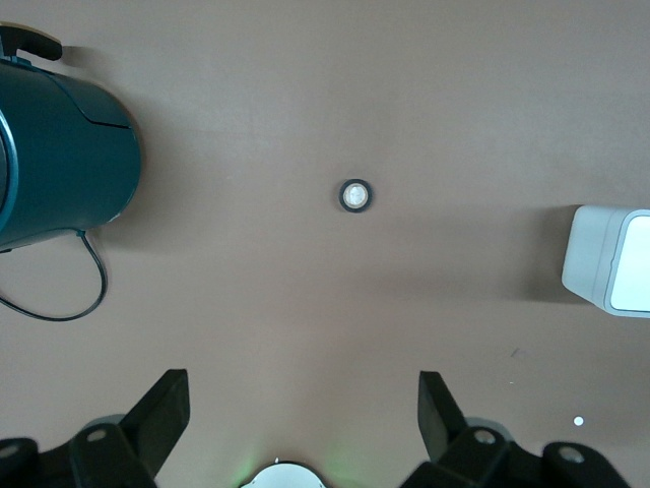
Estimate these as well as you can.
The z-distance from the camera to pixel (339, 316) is 67.1 cm.
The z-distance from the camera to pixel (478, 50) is 58.1 cm.
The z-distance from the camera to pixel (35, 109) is 40.8 cm.
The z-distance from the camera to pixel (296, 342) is 68.2 cm.
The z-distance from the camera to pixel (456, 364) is 68.9 cm.
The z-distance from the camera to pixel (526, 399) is 70.3 cm.
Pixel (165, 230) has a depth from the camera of 64.2 cm.
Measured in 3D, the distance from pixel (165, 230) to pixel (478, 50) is 56.1 cm.
